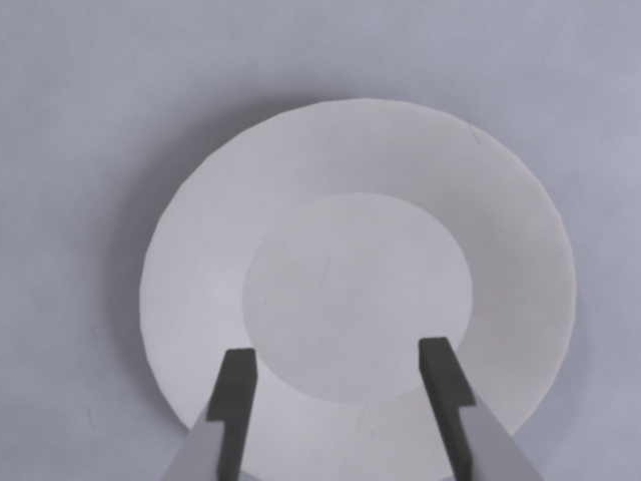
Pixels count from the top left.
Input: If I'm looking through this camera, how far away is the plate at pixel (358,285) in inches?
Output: The z-distance from the camera to the plate at pixel (358,285) is 9.5 in.
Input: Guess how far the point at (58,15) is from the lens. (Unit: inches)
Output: As far as I can tell, the point at (58,15) is 8.3 in from the camera.
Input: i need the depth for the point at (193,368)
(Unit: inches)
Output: Along the camera's viewing axis, the point at (193,368) is 9.5 in out.
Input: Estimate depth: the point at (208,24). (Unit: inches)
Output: The depth of the point at (208,24) is 8.3 in.
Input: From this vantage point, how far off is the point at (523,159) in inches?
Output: The camera is separated from the point at (523,159) by 9.0 in.
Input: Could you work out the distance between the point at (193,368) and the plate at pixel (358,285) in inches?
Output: A straight line from the point at (193,368) to the plate at pixel (358,285) would be 3.0 in long.
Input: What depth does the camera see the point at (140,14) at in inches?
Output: The point at (140,14) lies at roughly 8.3 in from the camera.
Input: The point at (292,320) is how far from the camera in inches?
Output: The depth of the point at (292,320) is 9.7 in.
